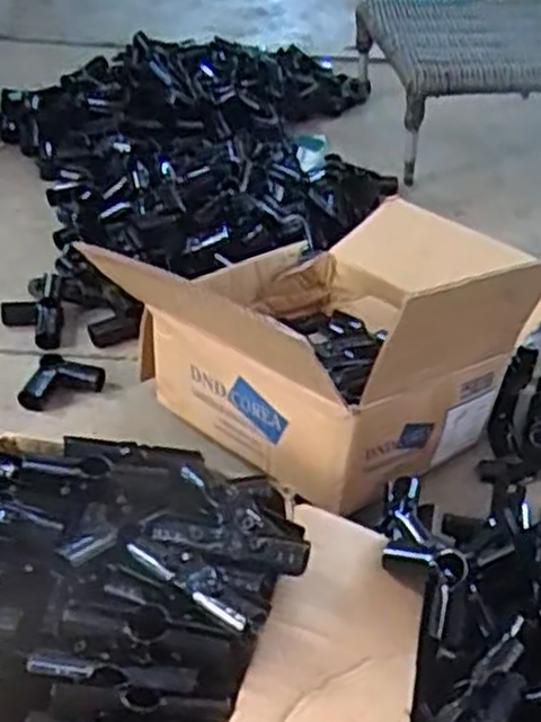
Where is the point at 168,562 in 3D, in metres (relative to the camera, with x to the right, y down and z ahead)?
(-0.082, 0.163, 0.704)

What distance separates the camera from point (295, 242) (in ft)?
4.00

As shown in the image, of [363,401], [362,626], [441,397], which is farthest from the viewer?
[441,397]

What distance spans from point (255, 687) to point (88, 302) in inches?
29.45

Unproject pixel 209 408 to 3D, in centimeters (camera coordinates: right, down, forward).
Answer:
(-7.0, 5.5, 101.7)

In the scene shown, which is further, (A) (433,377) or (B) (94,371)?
(B) (94,371)

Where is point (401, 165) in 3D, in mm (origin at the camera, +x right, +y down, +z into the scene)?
(243, -359, 1650)

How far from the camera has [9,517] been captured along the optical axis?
744 mm

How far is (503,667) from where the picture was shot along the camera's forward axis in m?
0.71

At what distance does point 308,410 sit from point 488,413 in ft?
0.98

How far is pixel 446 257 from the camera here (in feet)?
3.98

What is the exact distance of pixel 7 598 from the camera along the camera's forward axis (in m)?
0.70

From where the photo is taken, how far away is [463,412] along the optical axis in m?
1.03

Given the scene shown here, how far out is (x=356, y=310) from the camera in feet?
4.02

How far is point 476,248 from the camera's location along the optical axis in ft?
3.98

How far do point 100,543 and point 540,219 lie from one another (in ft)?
3.33

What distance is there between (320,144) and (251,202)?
1.778ft

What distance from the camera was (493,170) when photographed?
61.36 inches

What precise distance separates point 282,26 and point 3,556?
6.430ft

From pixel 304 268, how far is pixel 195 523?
51.5 centimetres

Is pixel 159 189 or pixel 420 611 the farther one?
pixel 159 189

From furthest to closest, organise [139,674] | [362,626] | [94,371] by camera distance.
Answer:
[94,371] → [362,626] → [139,674]
